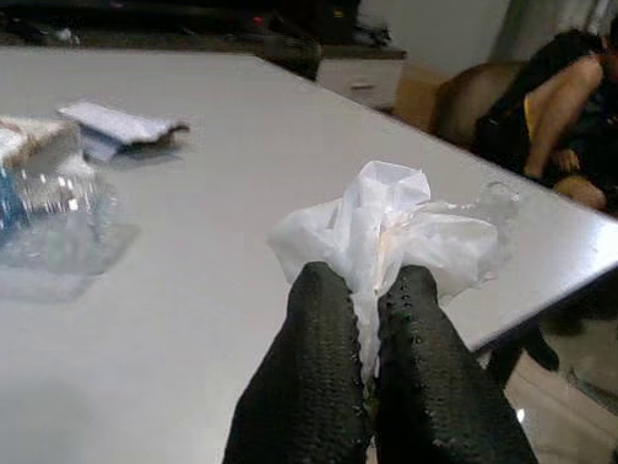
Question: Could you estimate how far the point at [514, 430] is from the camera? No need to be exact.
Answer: About 6 centimeters

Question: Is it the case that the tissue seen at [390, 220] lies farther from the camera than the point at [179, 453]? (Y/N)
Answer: N

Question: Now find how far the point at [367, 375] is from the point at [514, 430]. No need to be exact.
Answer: About 2 centimeters

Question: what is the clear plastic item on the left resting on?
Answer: it's resting on the white table.

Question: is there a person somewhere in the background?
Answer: yes, someone is sitting off to the right.

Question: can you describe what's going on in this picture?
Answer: a black gripper is pinching a crumpled, thin white sheet over a white table, with some clear plastic and other items on the left and a seated person in the background.

